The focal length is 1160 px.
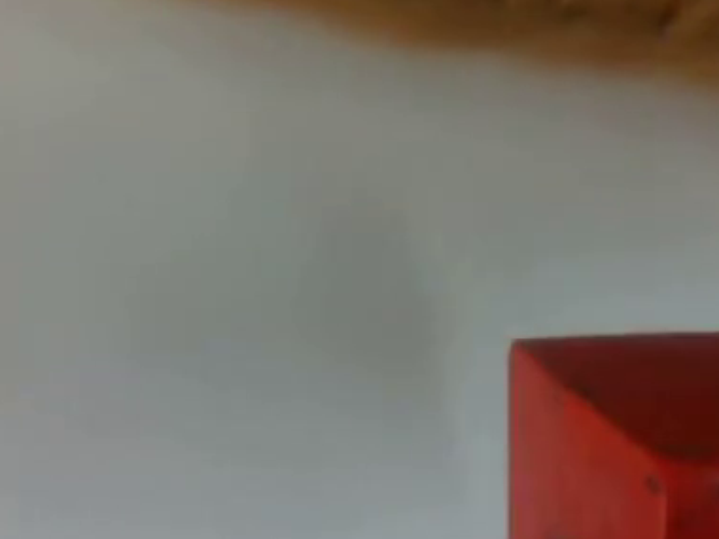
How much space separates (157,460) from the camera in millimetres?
224

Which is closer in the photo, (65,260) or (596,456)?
(596,456)

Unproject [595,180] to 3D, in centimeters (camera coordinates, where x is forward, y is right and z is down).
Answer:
(23.8, 4.8, -1.8)

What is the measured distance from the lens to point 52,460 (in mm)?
221

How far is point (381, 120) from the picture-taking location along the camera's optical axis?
0.761 feet

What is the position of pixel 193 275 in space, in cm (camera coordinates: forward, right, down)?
(22.6, -3.2, 0.1)

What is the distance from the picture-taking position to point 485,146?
23.5cm

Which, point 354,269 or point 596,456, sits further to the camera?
point 354,269

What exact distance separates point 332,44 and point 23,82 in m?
0.059

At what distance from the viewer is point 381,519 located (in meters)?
0.229

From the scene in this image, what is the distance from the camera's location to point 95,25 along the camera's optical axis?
8.83 inches

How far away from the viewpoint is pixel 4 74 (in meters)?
0.222

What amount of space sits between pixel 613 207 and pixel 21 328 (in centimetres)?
12.0

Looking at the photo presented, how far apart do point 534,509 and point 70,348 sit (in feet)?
0.410

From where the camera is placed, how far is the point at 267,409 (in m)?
0.227

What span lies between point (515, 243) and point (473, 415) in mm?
36

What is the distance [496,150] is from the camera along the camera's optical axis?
0.235 meters

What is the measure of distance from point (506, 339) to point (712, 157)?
57mm

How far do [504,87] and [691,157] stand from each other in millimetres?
42

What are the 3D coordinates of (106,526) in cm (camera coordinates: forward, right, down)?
(22.2, -4.9, 5.0)

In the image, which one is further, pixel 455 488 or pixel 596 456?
pixel 455 488
